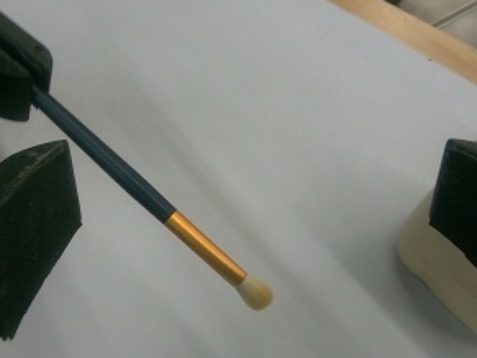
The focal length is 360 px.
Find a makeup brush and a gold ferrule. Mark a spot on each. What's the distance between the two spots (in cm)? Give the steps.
Makeup brush: pixel (254, 291), depth ≈ 13.0 cm
Gold ferrule: pixel (182, 227), depth ≈ 12.9 cm
Gap across the image ≈ 3.5 cm
Depth gap = 13.0 - 12.9 = 0.1 cm
Distance = √(gap across the image² + depth gap²) = √(3.5² + 0.1²) = 3.5 cm
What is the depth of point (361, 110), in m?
0.306
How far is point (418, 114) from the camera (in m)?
0.307
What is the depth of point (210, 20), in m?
0.381
